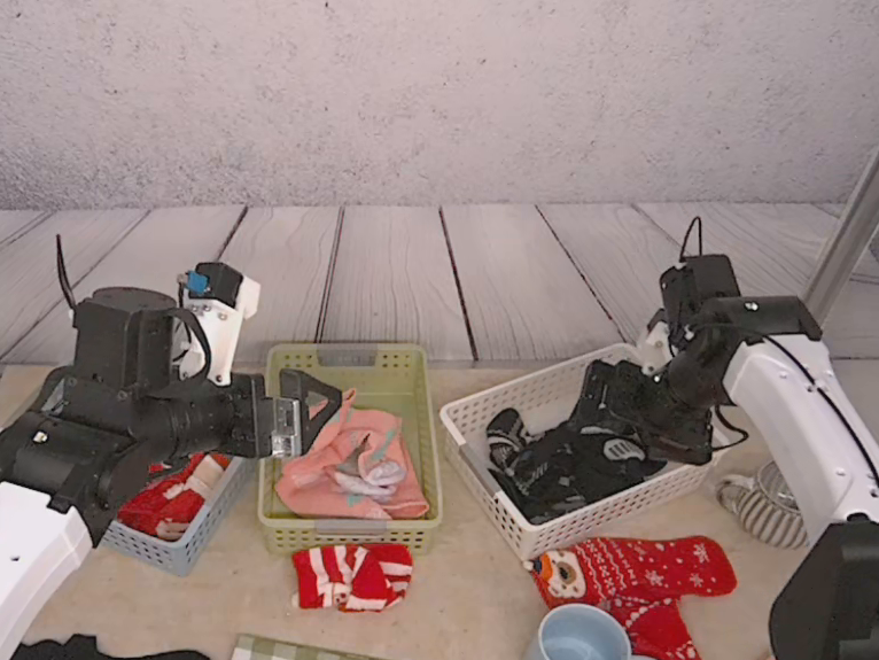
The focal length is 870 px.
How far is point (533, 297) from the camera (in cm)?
118.9
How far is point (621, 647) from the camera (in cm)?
87.6
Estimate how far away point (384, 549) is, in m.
1.012
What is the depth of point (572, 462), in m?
1.060
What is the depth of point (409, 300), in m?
1.191
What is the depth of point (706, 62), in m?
0.946
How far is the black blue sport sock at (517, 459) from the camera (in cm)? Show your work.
Edges: (485, 427), (549, 491)
Actual size ≈ 11.1 cm
Apparent size = √((549 − 485)² + (491 − 427)²) = 91 px
Depth = focal length × actual size ÷ apparent size = 870 × 11.1 ÷ 91 = 106.1 cm
